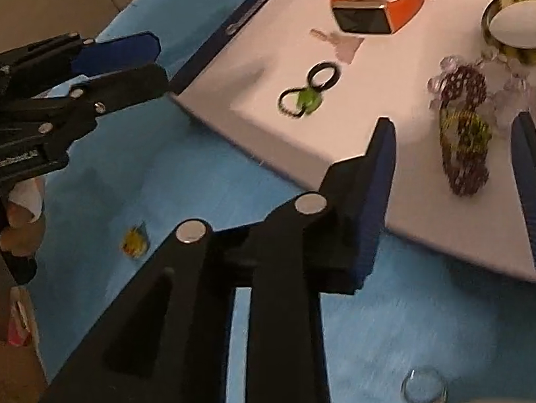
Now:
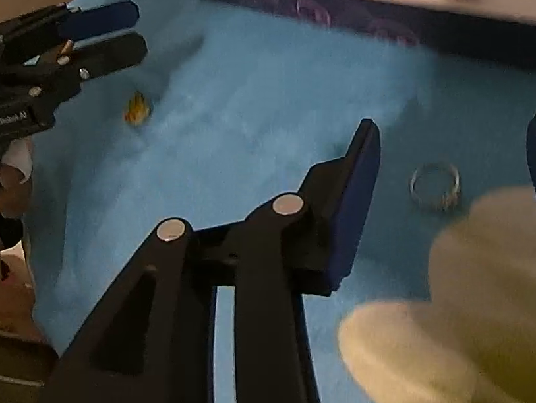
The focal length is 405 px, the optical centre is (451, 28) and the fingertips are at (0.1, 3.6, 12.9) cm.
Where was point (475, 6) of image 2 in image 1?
[473, 206]
